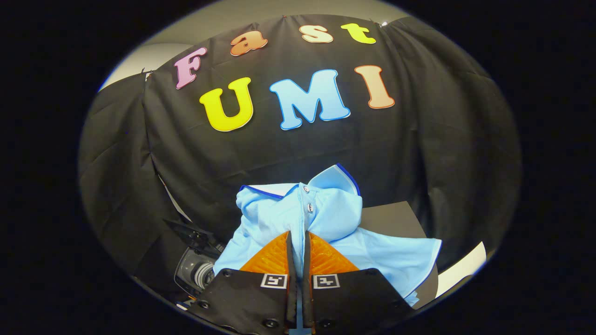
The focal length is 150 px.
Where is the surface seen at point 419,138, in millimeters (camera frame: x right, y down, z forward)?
(680, -235, 666)

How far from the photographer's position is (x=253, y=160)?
80.4 centimetres

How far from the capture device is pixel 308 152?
782 mm

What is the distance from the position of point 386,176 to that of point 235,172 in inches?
34.74

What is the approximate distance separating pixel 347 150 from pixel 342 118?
7.55 inches

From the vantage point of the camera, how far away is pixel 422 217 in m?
0.708

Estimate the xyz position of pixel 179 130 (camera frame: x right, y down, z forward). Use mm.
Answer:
(-724, -297, 647)

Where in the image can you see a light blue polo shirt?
[321,214]

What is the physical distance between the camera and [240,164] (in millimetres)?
805

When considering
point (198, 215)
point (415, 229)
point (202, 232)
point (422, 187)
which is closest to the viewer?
point (415, 229)

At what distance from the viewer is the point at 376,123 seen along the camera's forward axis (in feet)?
2.266

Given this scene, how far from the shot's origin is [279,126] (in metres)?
0.743

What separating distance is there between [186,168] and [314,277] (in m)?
0.972

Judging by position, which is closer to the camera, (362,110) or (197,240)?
(197,240)

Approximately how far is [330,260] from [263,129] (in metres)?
0.775

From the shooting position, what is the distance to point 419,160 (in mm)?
705

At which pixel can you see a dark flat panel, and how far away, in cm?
(395, 221), 24.6 cm

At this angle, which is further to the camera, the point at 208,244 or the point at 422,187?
the point at 422,187

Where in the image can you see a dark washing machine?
(195, 270)

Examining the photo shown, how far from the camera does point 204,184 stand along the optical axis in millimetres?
787

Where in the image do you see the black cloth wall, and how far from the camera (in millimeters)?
(419, 153), 697 millimeters
